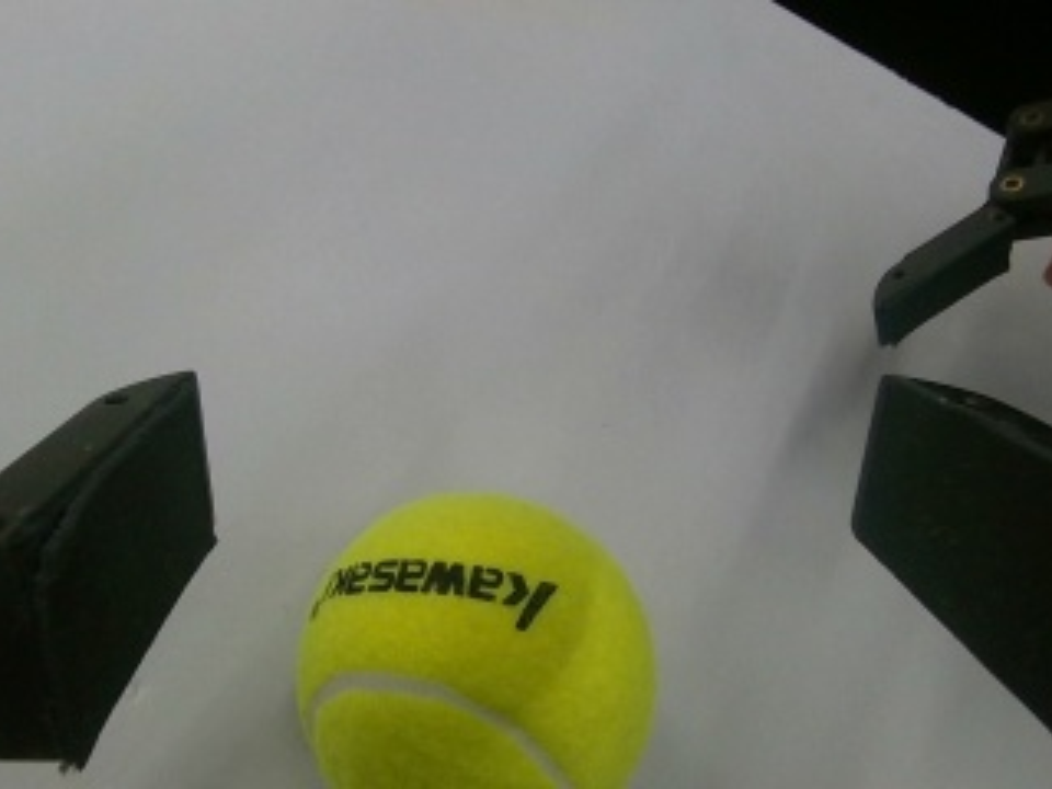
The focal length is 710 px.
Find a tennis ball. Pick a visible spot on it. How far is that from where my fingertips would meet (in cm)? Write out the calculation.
Where the fingertips would meet: at (521, 435), depth ≈ 11.2 cm
Tennis ball: at (478, 662), depth ≈ 10.6 cm
Ahead = object depth - fingertip depth = 10.6 - 11.2 = -0.6 cm
Right of the fingertips ≈ -0.7 cm
Down from the fingertips ≈ 3.3 cm
Straight-line distance = √(ahead² + right² + down²) = √((-0.6)² + (-0.7)² + 3.3²) = 3.4 cm
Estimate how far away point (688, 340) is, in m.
0.23
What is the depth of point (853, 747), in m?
0.18
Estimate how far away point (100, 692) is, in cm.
7.1
